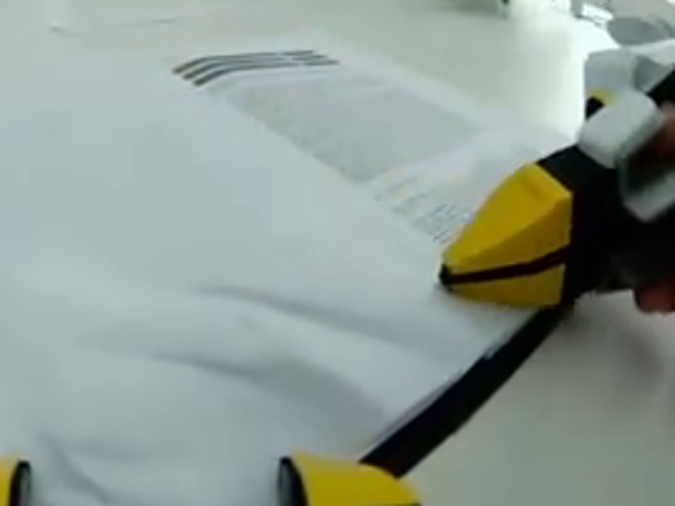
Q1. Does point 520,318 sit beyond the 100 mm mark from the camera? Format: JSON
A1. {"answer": true}

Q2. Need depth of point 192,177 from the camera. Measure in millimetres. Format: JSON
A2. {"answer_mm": 222}

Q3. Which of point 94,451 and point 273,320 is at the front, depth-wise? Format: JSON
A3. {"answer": "point 94,451"}

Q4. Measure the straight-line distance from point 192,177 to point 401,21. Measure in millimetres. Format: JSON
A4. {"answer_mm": 471}

